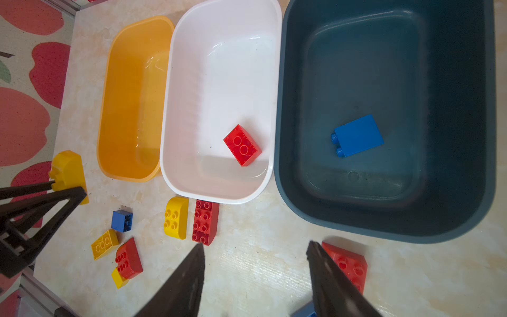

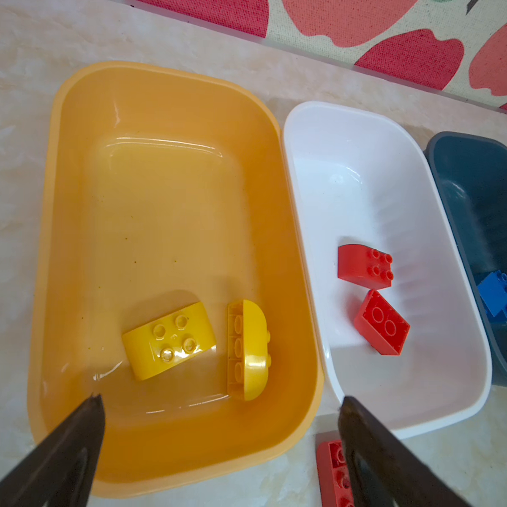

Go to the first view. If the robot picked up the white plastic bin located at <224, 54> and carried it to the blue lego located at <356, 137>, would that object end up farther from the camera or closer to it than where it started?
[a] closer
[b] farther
a
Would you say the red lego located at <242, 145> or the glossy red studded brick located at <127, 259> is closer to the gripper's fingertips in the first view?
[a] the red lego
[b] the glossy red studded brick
a
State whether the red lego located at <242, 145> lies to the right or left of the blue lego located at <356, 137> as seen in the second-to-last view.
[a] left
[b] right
a
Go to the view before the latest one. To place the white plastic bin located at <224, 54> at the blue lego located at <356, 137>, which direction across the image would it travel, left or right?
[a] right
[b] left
a
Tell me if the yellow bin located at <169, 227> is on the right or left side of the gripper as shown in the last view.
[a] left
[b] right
a
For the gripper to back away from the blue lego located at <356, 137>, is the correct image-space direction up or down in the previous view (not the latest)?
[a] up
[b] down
b
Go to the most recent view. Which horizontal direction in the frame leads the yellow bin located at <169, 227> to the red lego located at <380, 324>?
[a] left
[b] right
b
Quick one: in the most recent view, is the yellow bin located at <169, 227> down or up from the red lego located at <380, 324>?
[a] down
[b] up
b
